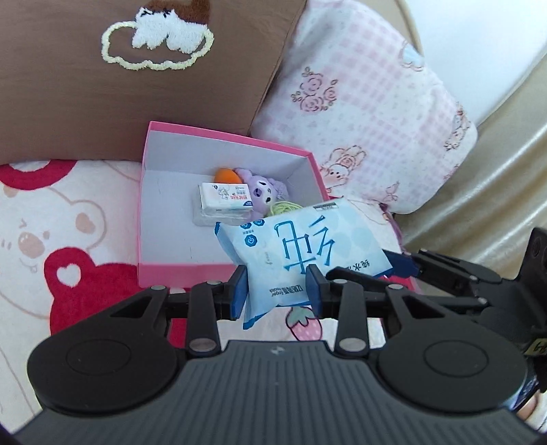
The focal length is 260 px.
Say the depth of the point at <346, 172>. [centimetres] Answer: 55.2 centimetres
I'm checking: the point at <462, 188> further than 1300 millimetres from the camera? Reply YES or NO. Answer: NO
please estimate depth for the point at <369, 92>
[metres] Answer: 0.405 metres
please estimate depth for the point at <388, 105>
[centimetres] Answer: 43.6 centimetres
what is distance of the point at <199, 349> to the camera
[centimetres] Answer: 5.9 centimetres
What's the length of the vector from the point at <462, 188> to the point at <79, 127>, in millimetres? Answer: 1068 millimetres
